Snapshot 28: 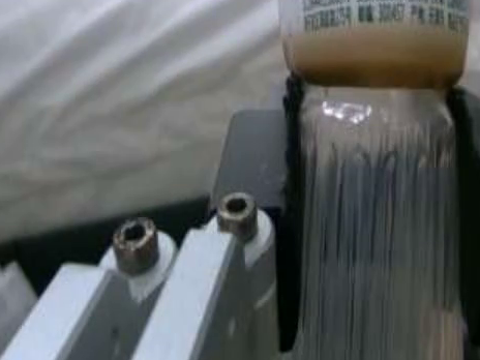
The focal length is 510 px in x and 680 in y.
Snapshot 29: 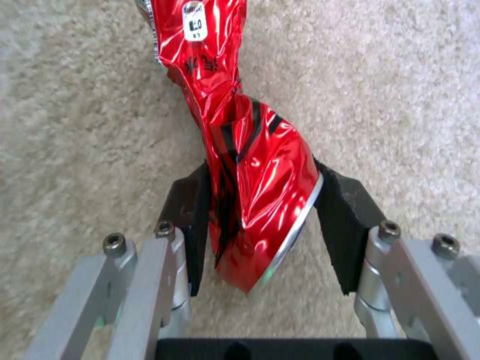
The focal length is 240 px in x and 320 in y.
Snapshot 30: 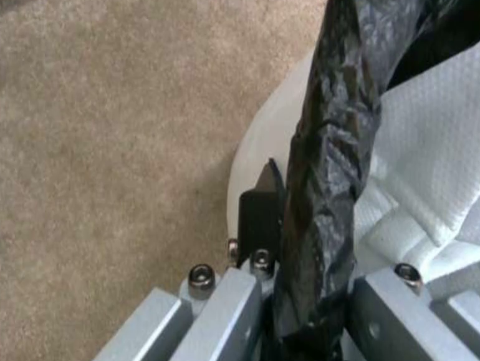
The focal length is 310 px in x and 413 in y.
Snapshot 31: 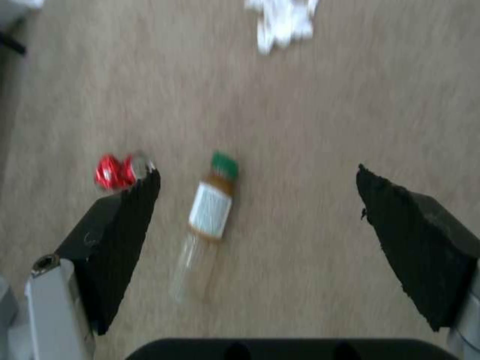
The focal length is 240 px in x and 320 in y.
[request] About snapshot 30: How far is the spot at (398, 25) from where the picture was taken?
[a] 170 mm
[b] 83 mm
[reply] [b] 83 mm
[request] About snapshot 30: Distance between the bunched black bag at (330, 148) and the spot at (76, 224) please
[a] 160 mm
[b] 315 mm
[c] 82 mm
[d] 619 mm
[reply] [b] 315 mm
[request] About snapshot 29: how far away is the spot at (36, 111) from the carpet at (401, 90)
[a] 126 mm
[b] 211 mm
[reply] [b] 211 mm
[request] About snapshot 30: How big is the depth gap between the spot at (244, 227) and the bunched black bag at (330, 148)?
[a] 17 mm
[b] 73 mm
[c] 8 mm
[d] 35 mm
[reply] [d] 35 mm
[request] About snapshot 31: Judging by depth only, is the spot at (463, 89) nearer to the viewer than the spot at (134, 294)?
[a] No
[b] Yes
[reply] [b] Yes
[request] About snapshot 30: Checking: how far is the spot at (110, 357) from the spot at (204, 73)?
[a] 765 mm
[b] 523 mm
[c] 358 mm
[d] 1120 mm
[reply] [c] 358 mm
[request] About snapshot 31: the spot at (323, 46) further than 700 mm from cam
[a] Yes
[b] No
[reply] [b] No
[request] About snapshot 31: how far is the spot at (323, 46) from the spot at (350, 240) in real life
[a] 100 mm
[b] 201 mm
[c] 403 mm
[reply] [b] 201 mm
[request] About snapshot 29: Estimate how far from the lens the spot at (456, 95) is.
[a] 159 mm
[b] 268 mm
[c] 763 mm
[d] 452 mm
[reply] [a] 159 mm
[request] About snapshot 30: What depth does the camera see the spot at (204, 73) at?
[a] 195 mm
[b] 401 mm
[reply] [b] 401 mm
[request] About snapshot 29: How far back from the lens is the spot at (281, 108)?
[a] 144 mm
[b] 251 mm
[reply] [a] 144 mm
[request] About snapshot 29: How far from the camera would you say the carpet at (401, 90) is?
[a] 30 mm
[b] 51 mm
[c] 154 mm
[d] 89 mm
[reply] [c] 154 mm
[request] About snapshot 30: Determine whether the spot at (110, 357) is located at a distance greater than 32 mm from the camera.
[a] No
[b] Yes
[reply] [b] Yes
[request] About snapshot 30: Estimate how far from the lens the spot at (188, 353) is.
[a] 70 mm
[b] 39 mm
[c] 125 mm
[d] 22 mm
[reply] [a] 70 mm
